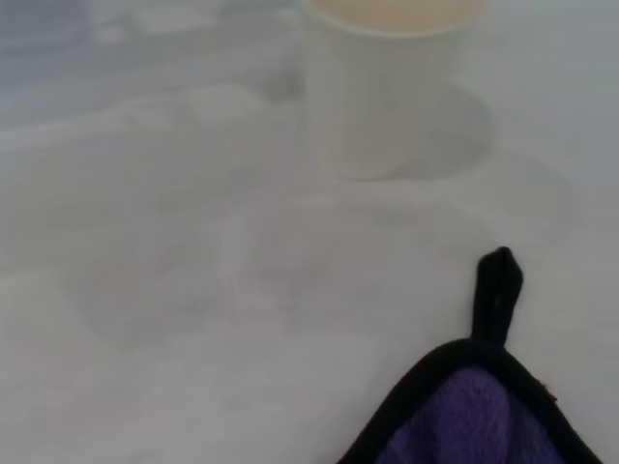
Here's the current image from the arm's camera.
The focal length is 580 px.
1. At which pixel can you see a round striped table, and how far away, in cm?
No round striped table in view, so I can't say.
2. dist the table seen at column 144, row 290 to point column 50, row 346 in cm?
3.8 centimetres
